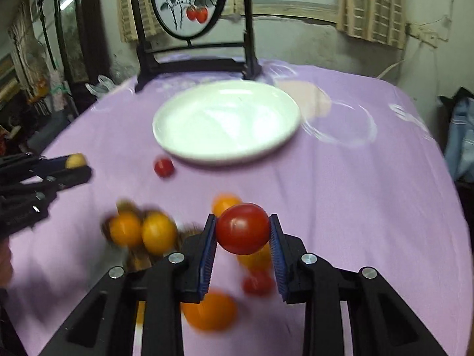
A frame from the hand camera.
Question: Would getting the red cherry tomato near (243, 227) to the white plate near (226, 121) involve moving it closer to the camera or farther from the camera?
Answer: farther

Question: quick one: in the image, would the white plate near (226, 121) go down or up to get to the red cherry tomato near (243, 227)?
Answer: down

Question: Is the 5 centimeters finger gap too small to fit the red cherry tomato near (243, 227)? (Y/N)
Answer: N

